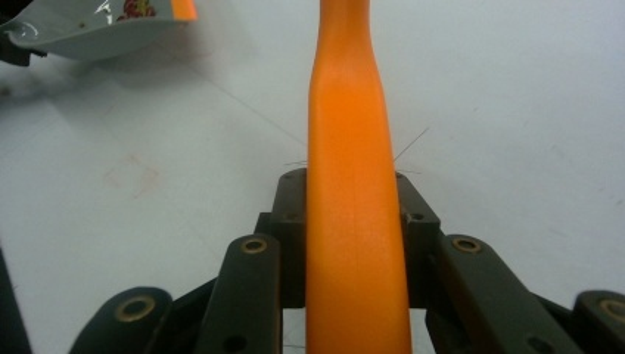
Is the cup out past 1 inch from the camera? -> No cup in view
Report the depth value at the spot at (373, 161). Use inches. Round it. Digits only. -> 3
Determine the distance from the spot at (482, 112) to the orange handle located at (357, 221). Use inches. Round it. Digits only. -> 7
